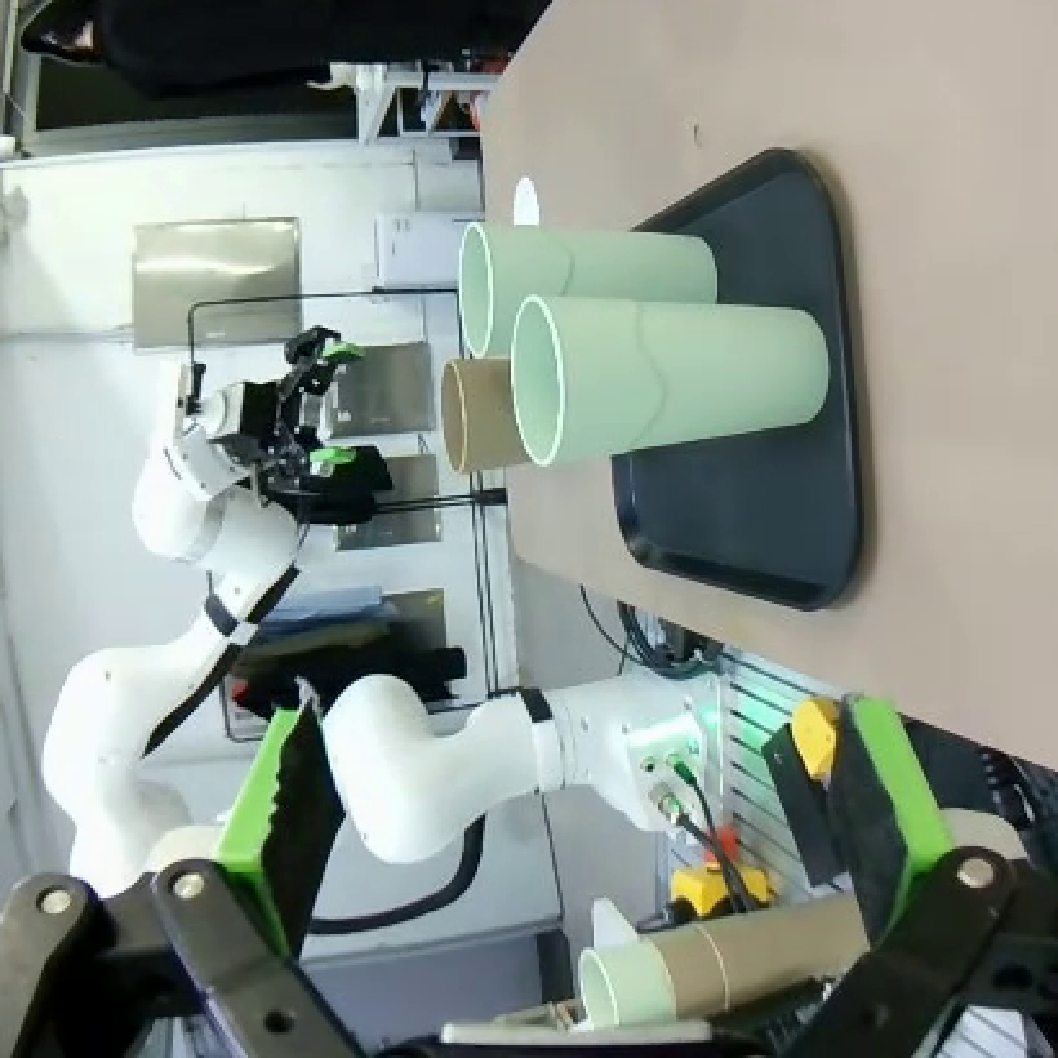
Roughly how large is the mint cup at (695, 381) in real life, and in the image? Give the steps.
Real span ≈ 17.0 cm
Edge pixels: (514, 381), (827, 381)
Apparent span = 827 − 514 = 313 px
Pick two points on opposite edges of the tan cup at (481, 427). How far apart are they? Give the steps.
Real span ≈ 7.8 cm
Edge pixels: (469, 362), (489, 468)
Apparent span = √((489 − 469)² + (468 − 362)²) = 108 px
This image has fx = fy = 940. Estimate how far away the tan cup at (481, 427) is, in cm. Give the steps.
Distance = focal length × real span ÷ apparent span = 940 × 7.8 ÷ 108 = 67.9 cm
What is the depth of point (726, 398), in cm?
47.6
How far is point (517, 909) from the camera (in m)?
4.410
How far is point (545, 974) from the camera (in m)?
4.570
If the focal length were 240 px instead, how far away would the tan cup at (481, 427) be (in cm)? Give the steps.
Distance = focal length × real span ÷ apparent span = 240 × 7.8 ÷ 108 = 17.3 cm
